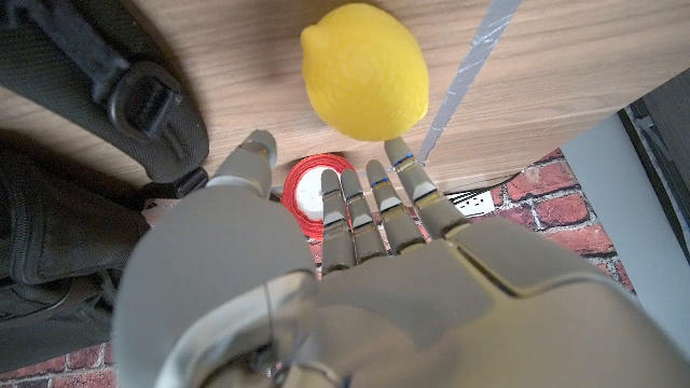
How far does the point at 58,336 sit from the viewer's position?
0.293 metres

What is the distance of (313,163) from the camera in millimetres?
267

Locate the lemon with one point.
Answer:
[362, 70]

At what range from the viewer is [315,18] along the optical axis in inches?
5.09

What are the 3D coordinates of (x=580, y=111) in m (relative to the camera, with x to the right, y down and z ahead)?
(0.262, -0.088, 0.260)

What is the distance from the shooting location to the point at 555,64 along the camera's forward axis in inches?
7.36

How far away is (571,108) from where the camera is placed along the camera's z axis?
0.252 m

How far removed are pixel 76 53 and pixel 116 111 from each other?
0.074 ft

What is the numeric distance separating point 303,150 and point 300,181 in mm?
32

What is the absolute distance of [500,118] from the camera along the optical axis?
0.826 ft

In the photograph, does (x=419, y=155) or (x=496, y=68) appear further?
(x=419, y=155)

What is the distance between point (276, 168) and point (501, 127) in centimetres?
26.4

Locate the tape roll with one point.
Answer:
[316,194]

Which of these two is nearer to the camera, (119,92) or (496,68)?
(119,92)

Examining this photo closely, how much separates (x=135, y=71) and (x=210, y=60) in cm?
4.7

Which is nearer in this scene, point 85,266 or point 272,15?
point 272,15

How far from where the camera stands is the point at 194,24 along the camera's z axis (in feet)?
0.404

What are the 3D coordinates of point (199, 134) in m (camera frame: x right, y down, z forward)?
(-0.099, -0.043, 0.169)

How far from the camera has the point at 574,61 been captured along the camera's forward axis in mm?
187
